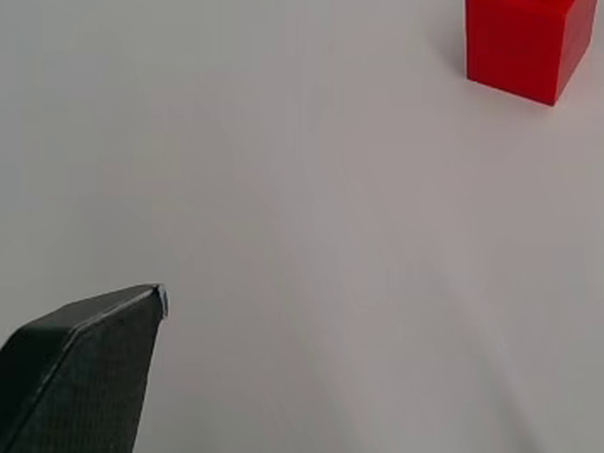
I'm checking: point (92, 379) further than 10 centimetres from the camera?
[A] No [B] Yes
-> [A] No
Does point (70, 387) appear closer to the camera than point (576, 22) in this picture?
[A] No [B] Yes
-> [B] Yes
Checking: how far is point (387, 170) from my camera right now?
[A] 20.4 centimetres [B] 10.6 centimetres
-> [A] 20.4 centimetres
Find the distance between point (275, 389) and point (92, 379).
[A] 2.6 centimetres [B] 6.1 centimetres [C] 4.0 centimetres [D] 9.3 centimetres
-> [D] 9.3 centimetres
